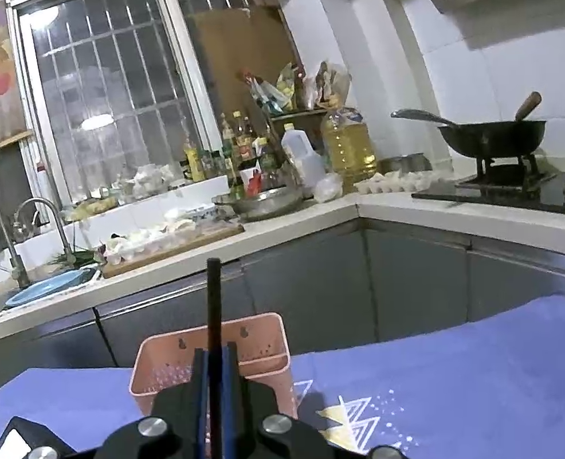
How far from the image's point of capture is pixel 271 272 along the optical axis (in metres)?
0.91

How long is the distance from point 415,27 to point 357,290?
1.00m

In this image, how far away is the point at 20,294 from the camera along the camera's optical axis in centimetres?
85.6

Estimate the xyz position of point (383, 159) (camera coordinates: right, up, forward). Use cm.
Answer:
(38.6, 26.7, 128.7)

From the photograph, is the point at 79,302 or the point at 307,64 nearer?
the point at 79,302

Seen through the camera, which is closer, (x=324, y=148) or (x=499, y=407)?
(x=499, y=407)

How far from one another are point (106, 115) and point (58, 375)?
3.984 feet

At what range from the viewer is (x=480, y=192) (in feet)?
2.35

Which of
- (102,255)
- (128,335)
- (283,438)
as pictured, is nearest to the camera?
(283,438)

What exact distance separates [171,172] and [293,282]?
74.4cm

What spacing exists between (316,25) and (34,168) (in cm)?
127.8

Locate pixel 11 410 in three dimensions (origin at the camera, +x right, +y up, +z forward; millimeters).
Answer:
(-466, -313, 421)

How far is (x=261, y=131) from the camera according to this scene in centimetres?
135.3

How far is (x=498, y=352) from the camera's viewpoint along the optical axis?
38.7cm

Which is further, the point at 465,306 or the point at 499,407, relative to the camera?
the point at 465,306

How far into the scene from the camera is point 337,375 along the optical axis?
43.9cm

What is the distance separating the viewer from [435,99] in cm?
118.5

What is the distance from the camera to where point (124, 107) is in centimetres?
141.6

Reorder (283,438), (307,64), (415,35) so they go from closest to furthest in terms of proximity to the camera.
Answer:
(283,438), (415,35), (307,64)

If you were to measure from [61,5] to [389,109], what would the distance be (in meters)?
1.59

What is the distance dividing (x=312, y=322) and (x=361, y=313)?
0.17 m

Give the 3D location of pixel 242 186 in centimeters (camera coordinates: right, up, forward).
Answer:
(-15.1, 16.7, 135.5)

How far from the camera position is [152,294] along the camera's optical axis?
31.05 inches
